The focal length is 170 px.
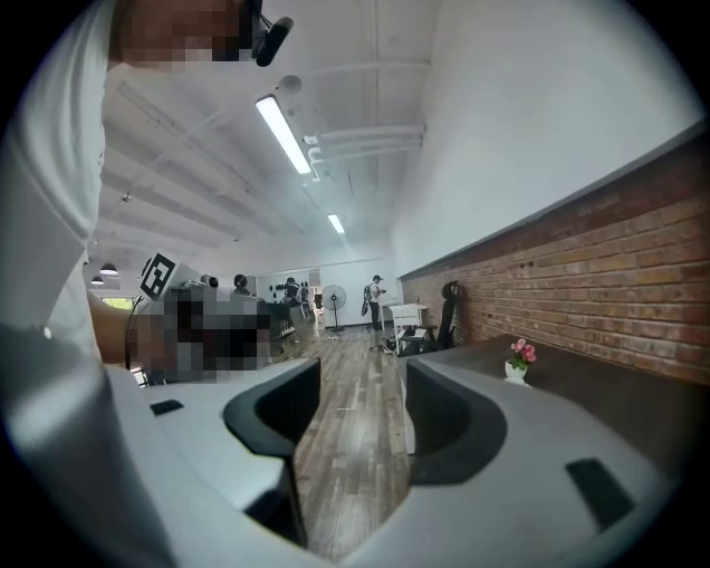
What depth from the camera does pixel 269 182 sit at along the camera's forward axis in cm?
269.8

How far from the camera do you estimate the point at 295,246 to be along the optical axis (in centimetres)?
463.8

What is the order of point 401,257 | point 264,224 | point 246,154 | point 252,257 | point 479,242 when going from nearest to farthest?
point 479,242 → point 246,154 → point 401,257 → point 264,224 → point 252,257

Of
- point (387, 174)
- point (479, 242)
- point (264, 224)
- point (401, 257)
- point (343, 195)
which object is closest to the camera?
point (479, 242)

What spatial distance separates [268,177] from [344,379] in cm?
358.1

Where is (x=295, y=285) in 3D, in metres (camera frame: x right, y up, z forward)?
(-1.640, -0.035, 4.484)

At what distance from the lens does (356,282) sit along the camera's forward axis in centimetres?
478.7

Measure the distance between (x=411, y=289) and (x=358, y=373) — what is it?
2.297 meters

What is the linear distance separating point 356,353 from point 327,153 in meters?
3.209

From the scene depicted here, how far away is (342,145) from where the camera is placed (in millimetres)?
1538

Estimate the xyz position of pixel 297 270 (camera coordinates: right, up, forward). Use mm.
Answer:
(-1639, 378, 4649)

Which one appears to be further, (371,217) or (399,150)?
(371,217)

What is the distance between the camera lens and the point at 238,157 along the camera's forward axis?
192.5cm

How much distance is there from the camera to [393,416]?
4.272 feet

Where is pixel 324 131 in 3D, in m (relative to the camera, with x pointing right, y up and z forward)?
(-0.409, 1.962, 1.686)

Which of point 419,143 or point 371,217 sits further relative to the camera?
point 371,217

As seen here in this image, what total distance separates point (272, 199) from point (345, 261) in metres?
2.448

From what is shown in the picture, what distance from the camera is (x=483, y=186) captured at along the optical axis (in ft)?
2.621

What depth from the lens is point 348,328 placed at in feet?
15.881

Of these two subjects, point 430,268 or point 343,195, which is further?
point 343,195

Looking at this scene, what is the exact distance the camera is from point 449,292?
4.829 ft

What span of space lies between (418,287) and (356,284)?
6.474 ft

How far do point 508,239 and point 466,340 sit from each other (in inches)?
44.46
